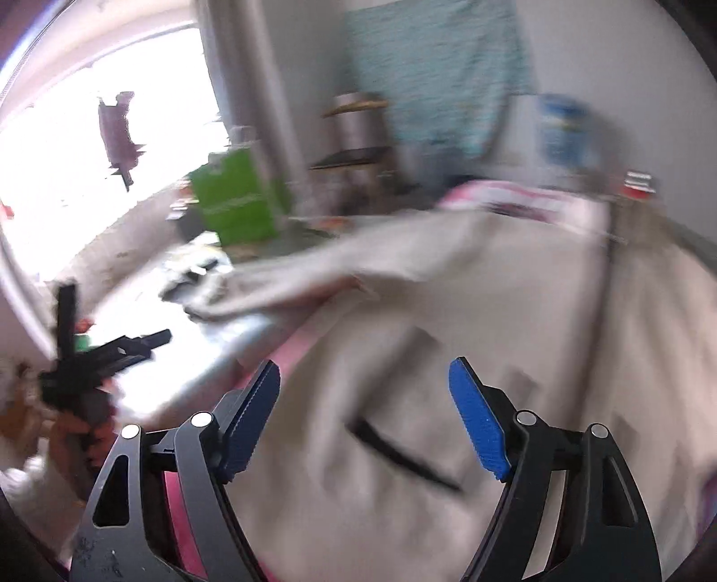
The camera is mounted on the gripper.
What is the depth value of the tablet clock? I'd need a view that shows the tablet clock, and this one doesn't.
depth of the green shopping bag 506 millimetres.
